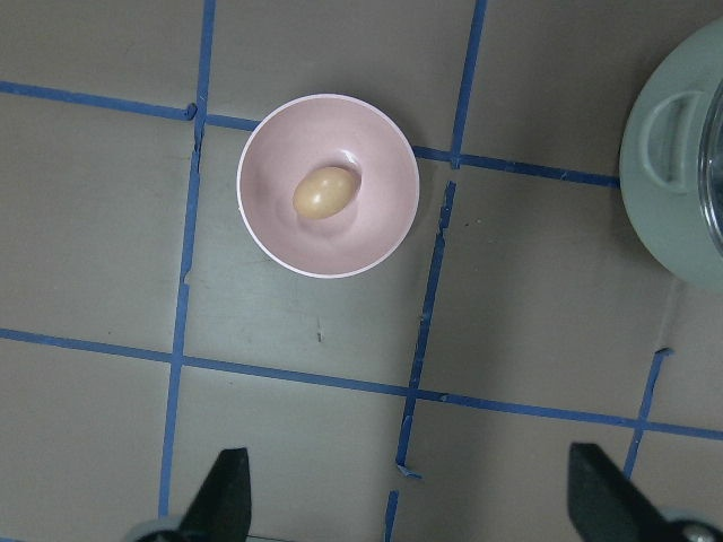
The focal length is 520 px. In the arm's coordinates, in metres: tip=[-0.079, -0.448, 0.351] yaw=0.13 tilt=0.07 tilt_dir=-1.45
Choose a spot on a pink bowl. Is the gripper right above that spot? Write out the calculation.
Pink bowl: at (318, 130)
Spot straight below the gripper: (377, 266)
Gap right in the image ≈ -0.052 m
Gap up in the image ≈ 0.128 m
Image right, in the arm's axes = (cos(yaw), sin(yaw)) = (cos(0.13), sin(0.13)) = (0.992, 0.130)
Image up, in the arm's axes = (-sin(yaw), cos(yaw)) = (-0.130, 0.992)
Move = gap right * image right + gap up * image up = -0.052 * (0.992, 0.130) + 0.128 * (-0.130, 0.992) = (-0.068, 0.120) m
New position = tip + move = (-0.079, -0.448) + (-0.068, 0.120) = (-0.147, -0.328) m
Distance to move = sqrt((-0.068)^2 + 0.120^2) = 0.138 m
Lined up (within 0.02 m)? 0.138 >= 0.02, so no
